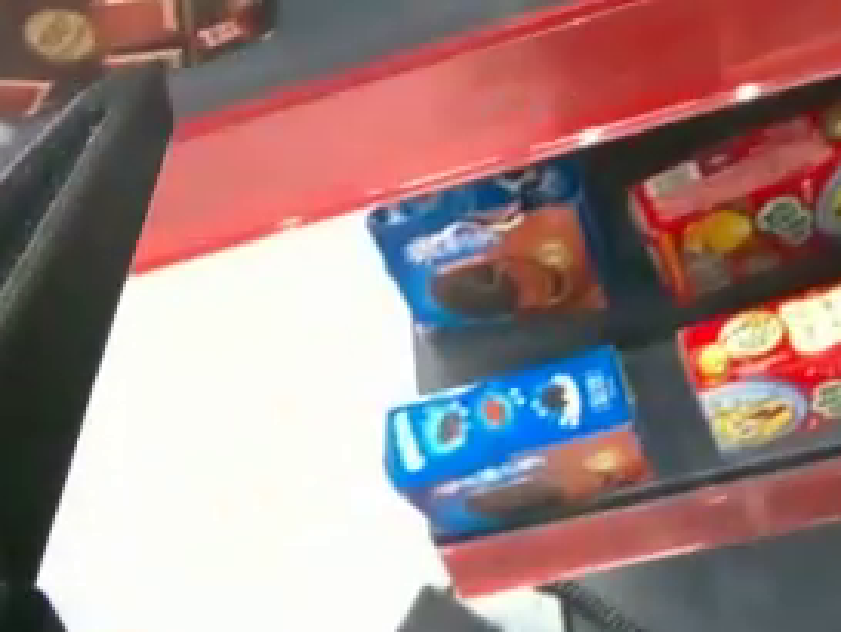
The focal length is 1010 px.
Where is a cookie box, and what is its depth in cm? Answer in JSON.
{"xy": [512, 448], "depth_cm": 50.5}
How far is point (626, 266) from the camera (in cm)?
61.6
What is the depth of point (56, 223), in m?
0.096
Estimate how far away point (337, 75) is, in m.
0.259
